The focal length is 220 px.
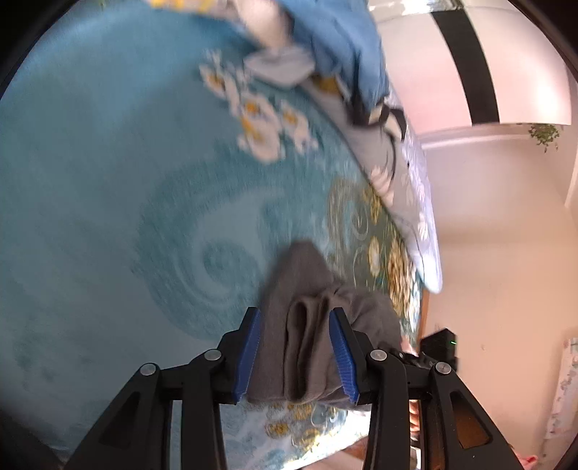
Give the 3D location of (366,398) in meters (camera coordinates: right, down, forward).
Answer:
(0.027, 0.051, 0.066)

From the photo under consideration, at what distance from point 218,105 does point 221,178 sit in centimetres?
9.5

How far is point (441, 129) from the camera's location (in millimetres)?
1246

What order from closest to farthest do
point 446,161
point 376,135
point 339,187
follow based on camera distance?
1. point 339,187
2. point 376,135
3. point 446,161

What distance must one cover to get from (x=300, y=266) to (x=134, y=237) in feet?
0.629

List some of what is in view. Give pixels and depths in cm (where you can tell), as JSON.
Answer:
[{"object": "grey floral pillow", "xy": [412, 188], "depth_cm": 60.9}, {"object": "teal floral bedspread", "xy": [108, 216], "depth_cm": 13.0}, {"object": "grey garment", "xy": [310, 325]}, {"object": "blue garment", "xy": [343, 47]}, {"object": "pink wall", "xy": [487, 253]}]

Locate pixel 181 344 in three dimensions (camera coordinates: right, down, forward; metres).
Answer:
(-0.097, 0.077, 0.169)

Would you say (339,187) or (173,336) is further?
(339,187)

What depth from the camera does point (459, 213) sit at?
182.3 cm

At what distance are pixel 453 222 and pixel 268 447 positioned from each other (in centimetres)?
242.3

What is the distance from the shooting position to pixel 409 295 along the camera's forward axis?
733 mm

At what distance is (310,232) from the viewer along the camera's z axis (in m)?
0.314

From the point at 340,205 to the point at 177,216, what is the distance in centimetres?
28.0

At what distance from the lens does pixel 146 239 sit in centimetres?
15.6

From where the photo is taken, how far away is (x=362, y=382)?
0.227 ft

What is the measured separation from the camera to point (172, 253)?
17.3cm

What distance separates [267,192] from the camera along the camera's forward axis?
25.8cm

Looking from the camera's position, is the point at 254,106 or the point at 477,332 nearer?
the point at 254,106
